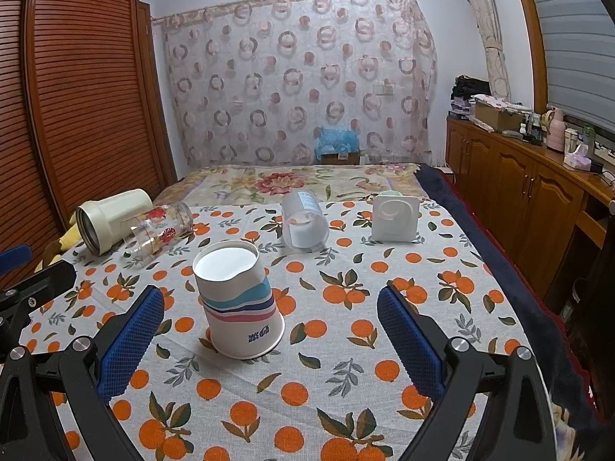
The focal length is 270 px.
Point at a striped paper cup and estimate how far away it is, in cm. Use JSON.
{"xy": [240, 299], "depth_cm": 18.6}
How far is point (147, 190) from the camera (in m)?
1.330
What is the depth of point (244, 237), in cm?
39.2
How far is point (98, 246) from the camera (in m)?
0.404
